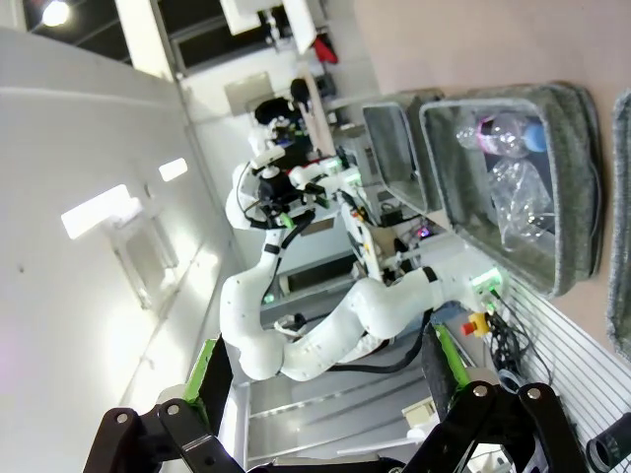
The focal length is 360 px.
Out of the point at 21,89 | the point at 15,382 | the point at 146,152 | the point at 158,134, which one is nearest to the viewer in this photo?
the point at 15,382

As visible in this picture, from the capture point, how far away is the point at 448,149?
1.770 ft

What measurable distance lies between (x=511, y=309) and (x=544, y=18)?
75.2cm

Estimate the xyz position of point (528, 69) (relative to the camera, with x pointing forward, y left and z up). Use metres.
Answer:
(0.336, -0.253, 0.207)

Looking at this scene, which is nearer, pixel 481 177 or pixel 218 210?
pixel 481 177

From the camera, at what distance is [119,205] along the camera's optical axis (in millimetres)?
2741

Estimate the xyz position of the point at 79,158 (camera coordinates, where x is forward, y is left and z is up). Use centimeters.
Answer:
(228.9, 177.7, 66.1)

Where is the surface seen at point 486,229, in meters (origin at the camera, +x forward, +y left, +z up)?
(0.548, -0.284, 0.026)

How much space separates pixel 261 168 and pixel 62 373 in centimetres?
164.4

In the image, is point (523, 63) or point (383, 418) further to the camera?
point (383, 418)

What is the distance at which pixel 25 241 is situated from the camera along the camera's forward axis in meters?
1.537

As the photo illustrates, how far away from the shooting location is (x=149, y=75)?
4.210 m

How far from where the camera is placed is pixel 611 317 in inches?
9.28

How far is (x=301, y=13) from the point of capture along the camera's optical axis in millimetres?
1464

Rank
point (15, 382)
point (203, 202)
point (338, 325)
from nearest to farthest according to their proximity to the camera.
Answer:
1. point (338, 325)
2. point (15, 382)
3. point (203, 202)

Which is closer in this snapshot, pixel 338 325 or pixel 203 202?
pixel 338 325

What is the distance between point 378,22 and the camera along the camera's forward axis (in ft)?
2.347

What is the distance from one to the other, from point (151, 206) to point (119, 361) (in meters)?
1.753

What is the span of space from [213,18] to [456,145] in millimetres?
5601

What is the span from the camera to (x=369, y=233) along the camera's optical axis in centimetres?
239.4

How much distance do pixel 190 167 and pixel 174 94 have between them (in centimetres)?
134.4

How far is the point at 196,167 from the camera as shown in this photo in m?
5.277

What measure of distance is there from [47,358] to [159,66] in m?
4.592
